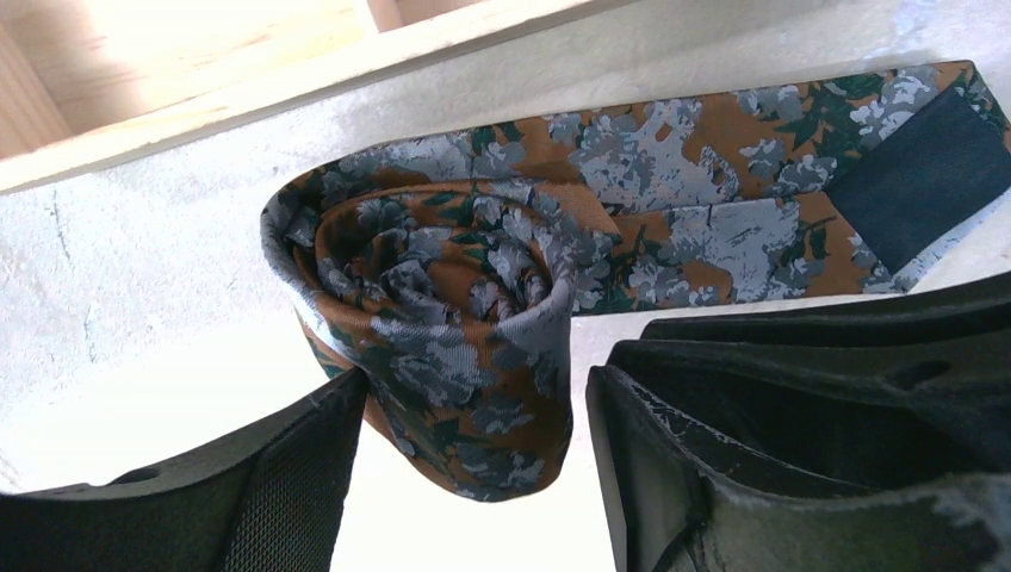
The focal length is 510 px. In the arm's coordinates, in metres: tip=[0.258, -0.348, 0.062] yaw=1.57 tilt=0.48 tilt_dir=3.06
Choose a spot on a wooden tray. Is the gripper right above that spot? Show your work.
Wooden tray: at (131, 76)
Where the gripper would land: (486, 377)
Gap right in the picture ≈ -0.106 m
Gap up in the picture ≈ 0.081 m
Picture right, in the arm's axes = (cos(yaw), sin(yaw)) = (cos(1.57), sin(1.57)) = (0.001, 1.000)
Picture up, in the arm's axes = (-sin(yaw), cos(yaw)) = (-1.000, 0.001)
Move = gap right × picture right + gap up × picture up = -0.106 × (0.001, 1.000) + 0.081 × (-1.000, 0.001) = (-0.081, -0.106) m
Target = tip + move = (0.258, -0.348) + (-0.081, -0.106) = (0.177, -0.454) m
Distance to move = √((-0.081)² + (-0.106)²) = 0.133 m
Lined up (within 0.02 m)? 0.133 ≥ 0.02, so no
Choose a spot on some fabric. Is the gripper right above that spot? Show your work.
Fabric: at (461, 237)
Where the gripper would land: (486, 377)
Gap right in the picture ≈ -0.007 m
Gap up in the picture ≈ 0.036 m
Picture right, in the arm's axes = (cos(yaw), sin(yaw)) = (cos(1.57), sin(1.57)) = (0.001, 1.000)
Picture up, in the arm's axes = (-sin(yaw), cos(yaw)) = (-1.000, 0.001)
Move = gap right × picture right + gap up × picture up = -0.007 × (0.001, 1.000) + 0.036 × (-1.000, 0.001) = (-0.036, -0.007) m
Target = tip + move = (0.258, -0.348) + (-0.036, -0.007) = (0.222, -0.355) m
Distance to move = √((-0.036)² + (-0.007)²) = 0.037 m
Lined up (within 0.02 m)? 0.037 ≥ 0.02, so no
